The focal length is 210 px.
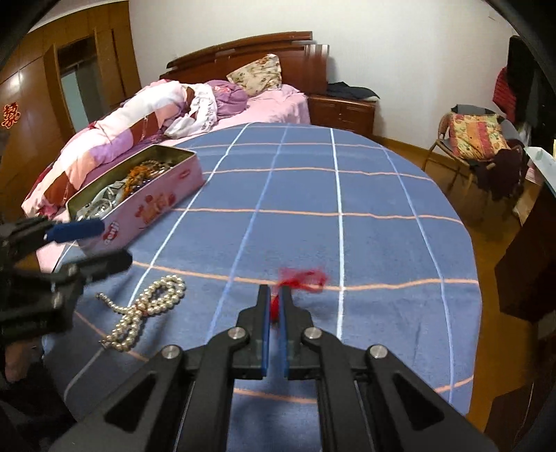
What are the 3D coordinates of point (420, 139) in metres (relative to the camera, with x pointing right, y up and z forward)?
(1.409, 0.922, 1.477)

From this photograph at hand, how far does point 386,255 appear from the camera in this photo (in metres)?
0.172

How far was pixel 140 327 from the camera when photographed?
145 millimetres

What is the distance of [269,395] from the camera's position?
106 millimetres

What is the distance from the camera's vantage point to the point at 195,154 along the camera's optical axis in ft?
0.852

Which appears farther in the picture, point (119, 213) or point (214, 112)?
point (214, 112)

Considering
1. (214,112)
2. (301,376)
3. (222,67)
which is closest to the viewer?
(301,376)

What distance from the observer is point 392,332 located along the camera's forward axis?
0.122m

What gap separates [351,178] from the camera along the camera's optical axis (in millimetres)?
258

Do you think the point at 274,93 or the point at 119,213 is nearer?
the point at 119,213

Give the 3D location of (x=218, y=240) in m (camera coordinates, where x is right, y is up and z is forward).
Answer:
(-0.052, -0.002, 0.210)

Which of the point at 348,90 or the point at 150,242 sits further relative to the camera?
the point at 348,90

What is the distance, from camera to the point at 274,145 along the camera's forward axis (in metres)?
0.345

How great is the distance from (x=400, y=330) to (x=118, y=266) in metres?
0.199

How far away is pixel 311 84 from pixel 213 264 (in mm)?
1781

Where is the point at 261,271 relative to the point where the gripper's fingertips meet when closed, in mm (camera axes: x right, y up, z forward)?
(-9, 8, 50)

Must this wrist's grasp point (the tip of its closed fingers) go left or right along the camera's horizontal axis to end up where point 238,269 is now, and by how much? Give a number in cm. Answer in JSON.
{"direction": "left", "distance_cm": 2.9}

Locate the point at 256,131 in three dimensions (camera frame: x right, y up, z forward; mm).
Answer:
(-29, 216, 397)

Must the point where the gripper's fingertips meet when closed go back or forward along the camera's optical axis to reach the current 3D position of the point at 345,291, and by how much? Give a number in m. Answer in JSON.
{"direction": "forward", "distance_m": 0.026}

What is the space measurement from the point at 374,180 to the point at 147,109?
104.3 centimetres

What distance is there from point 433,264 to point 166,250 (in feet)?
0.865

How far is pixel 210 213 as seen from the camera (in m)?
0.241

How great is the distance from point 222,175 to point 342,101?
4.881 feet

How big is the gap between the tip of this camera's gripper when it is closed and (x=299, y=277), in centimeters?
4.3

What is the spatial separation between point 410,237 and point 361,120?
1.539 meters

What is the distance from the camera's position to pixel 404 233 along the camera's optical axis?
0.185 m

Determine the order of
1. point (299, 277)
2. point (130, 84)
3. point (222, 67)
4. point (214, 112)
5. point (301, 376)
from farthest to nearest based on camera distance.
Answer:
point (130, 84) → point (222, 67) → point (214, 112) → point (299, 277) → point (301, 376)
